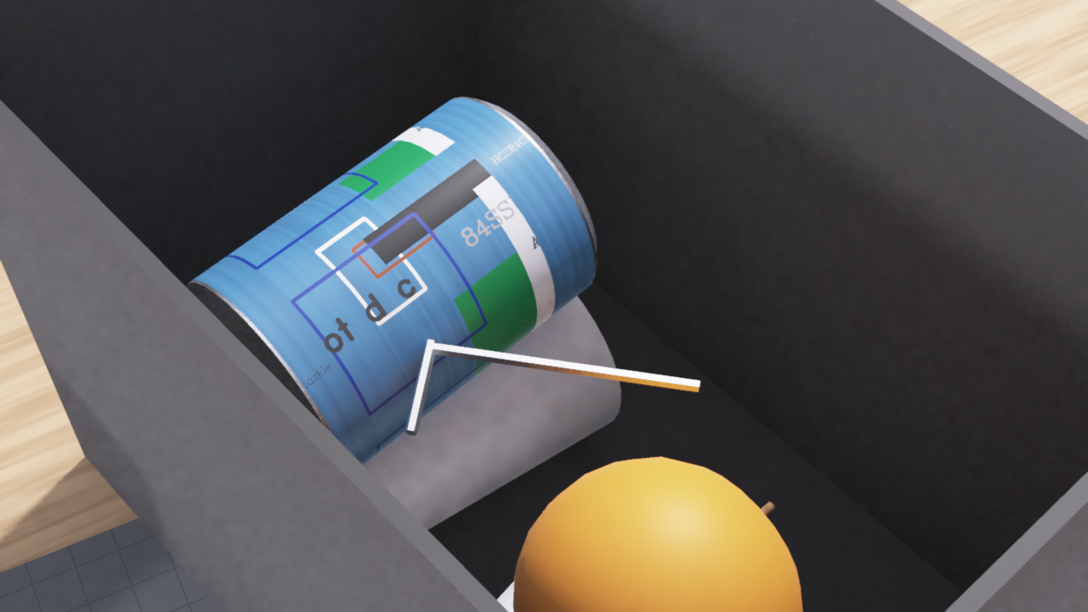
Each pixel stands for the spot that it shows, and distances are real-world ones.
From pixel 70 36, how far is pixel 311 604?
0.177 metres

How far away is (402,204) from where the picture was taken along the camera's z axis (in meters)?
0.462

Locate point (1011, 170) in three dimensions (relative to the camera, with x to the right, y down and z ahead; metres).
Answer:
(0.124, -0.036, 0.422)

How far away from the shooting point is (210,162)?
53.8 cm

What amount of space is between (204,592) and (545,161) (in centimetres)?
20.7

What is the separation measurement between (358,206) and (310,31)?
9.7 centimetres

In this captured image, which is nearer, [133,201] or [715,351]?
[133,201]

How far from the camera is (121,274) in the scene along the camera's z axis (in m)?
0.389

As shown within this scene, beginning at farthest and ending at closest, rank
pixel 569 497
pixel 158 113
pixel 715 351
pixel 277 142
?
1. pixel 715 351
2. pixel 277 142
3. pixel 158 113
4. pixel 569 497

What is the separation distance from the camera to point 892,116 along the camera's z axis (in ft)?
1.465

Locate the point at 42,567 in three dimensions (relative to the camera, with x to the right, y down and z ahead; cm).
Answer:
(-17.9, 9.3, 56.8)

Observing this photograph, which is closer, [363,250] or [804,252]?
[363,250]

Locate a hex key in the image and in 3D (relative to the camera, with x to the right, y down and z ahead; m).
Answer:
[529,362], at (-0.004, 0.016, 0.451)

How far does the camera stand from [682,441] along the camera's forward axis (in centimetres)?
59.7

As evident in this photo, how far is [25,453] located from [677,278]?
0.828ft

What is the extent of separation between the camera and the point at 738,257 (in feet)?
1.802

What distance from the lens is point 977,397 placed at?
1.606ft

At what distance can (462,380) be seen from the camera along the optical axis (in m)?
0.479
